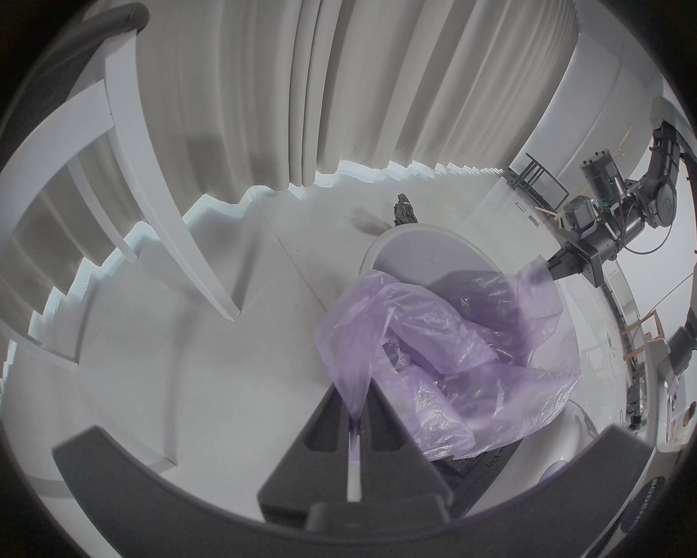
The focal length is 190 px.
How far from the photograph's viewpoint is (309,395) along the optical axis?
29.8 cm

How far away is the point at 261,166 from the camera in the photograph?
46.4 centimetres

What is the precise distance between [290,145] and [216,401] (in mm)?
615

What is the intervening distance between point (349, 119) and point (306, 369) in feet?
2.288

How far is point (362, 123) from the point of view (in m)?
0.560

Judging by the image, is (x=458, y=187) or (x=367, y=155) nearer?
(x=367, y=155)

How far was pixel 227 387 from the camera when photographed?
26.9cm

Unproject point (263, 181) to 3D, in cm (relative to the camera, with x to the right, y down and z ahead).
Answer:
(-26.0, -30.3, 50.4)

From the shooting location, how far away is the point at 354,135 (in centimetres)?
59.6

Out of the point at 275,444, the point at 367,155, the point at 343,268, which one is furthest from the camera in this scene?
the point at 367,155

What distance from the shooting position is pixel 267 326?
1.141 feet

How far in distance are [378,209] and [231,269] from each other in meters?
0.498

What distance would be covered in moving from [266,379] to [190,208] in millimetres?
545

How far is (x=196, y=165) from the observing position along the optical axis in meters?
0.372

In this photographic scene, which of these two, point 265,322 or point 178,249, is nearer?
point 178,249

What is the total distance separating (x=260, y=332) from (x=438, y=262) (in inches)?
13.42

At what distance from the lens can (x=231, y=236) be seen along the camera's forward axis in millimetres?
443

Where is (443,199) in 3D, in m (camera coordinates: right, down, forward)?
(0.461, -0.393, 0.815)

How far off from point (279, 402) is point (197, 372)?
0.165 m

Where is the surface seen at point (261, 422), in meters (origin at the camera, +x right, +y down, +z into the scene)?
(-0.148, 0.240, 0.253)

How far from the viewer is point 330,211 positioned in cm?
57.0

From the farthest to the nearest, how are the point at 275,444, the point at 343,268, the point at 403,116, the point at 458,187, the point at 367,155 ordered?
1. the point at 458,187
2. the point at 367,155
3. the point at 403,116
4. the point at 343,268
5. the point at 275,444

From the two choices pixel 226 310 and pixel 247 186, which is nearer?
pixel 226 310
